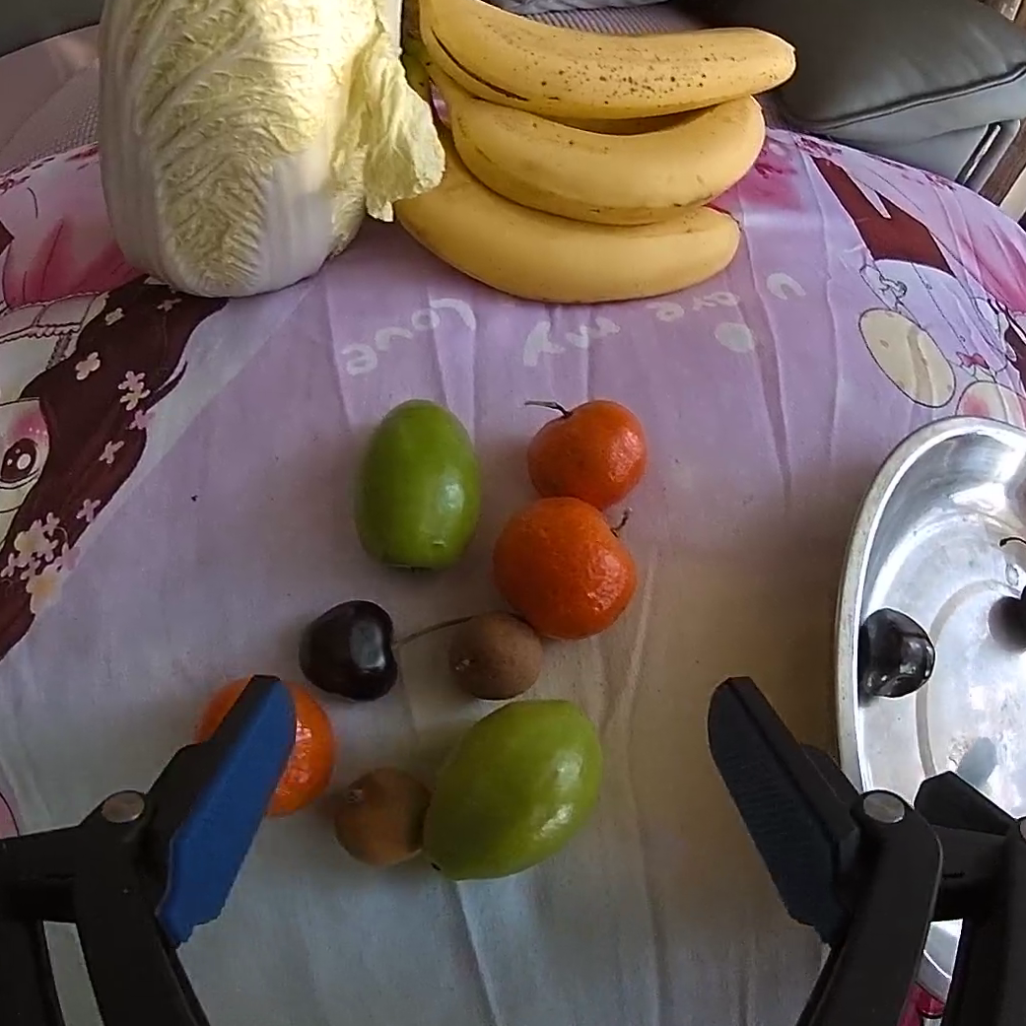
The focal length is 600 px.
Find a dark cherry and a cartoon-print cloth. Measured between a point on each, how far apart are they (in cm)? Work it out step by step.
Dark cherry: pixel (344, 652), depth ~ 15.4 cm
Cartoon-print cloth: pixel (37, 497), depth ~ 18.1 cm
Gap in the image plane ~ 14.1 cm
Depth gap = 18.1 - 15.4 = 2.7 cm
Distance = sqrt(gap in the image plane**2 + depth gap**2) = sqrt(14.1**2 + 2.7**2) = 14.4 cm
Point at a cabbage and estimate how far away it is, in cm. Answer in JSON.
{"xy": [262, 114], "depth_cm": 13.5}
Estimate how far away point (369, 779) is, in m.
0.14
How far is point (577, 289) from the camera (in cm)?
22.7
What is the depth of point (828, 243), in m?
0.27
